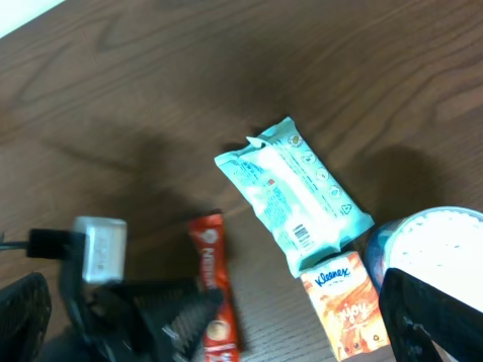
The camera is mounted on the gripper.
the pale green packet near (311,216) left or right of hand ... right
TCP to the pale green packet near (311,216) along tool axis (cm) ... 18.1
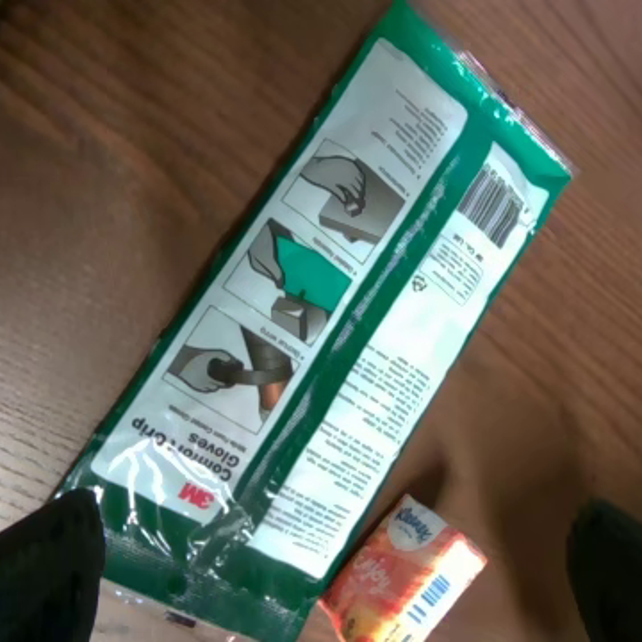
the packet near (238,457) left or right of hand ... left
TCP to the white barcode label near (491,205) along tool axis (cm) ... 23.2
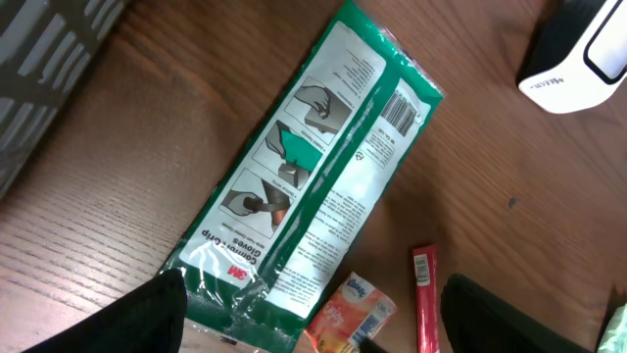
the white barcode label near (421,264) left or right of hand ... right
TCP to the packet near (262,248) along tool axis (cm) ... 14.2
